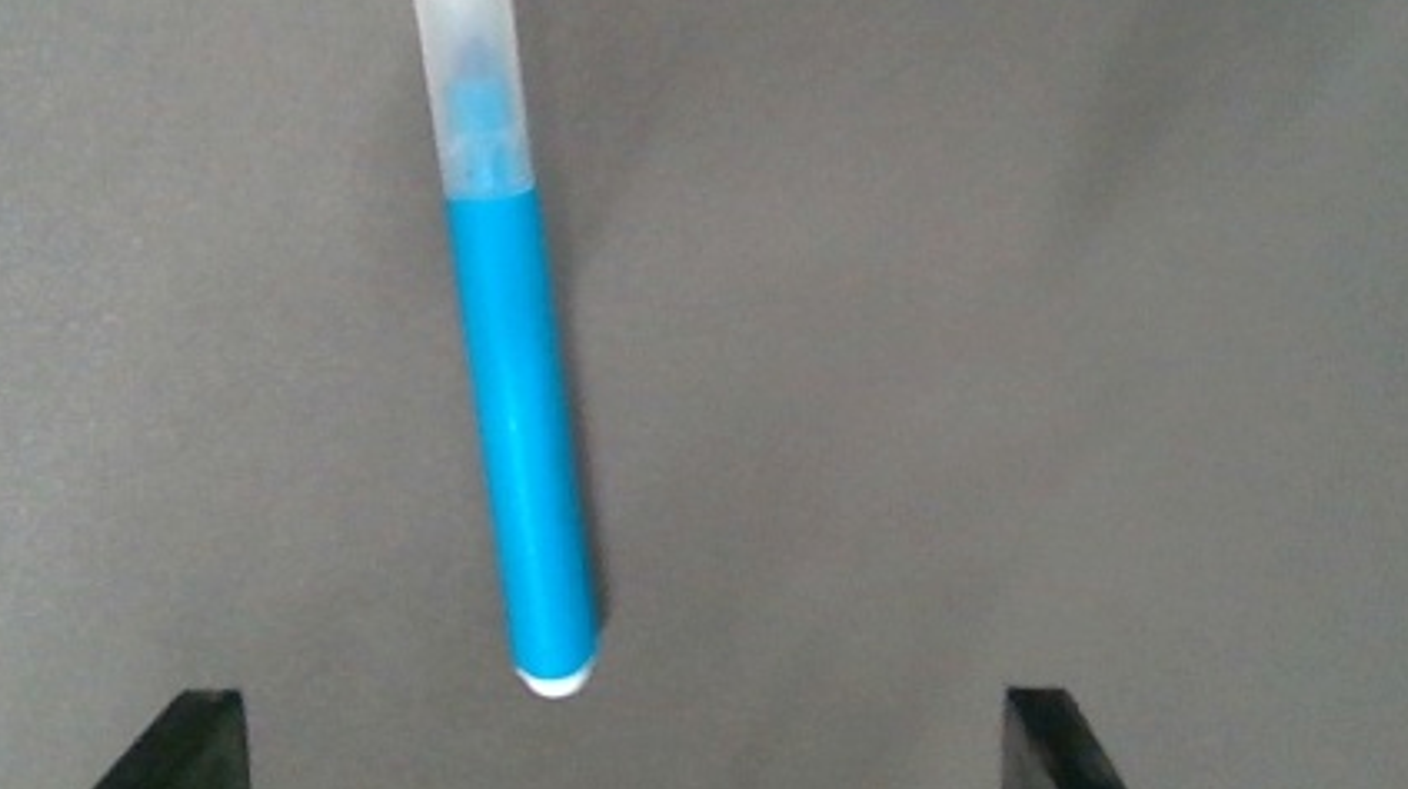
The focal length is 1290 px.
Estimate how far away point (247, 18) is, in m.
0.206
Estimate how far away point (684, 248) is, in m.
0.234
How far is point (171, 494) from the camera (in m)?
0.226
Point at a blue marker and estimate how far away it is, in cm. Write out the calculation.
Location: (464, 18)
Edge pixels: (469, 344), (558, 331)
Span in the image = sqrt((558 - 469)^2 + (344 - 331)^2) = 90 px
Actual span ≈ 1.5 cm
Depth = focal length * actual span / span in the image = 1290 * 1.5 / 90 = 21.5 cm
